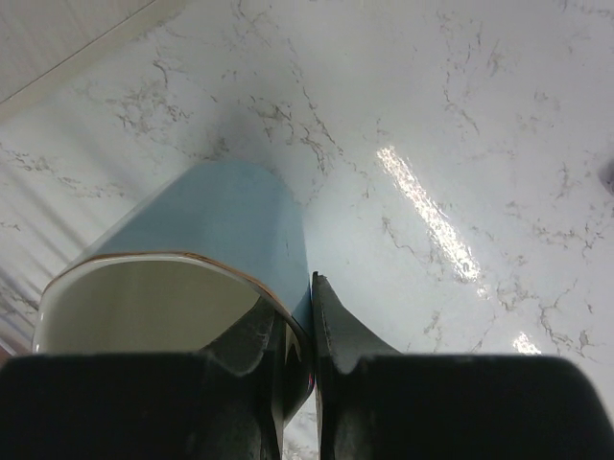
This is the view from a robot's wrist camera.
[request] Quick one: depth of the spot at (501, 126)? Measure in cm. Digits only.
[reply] 19.6
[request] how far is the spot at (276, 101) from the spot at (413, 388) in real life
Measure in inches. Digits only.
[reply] 7.5
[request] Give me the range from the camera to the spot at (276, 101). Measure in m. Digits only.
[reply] 0.200
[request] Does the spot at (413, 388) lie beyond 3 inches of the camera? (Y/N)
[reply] N.
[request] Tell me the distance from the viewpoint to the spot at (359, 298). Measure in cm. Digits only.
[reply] 23.3
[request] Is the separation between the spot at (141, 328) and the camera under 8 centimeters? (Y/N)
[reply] N.
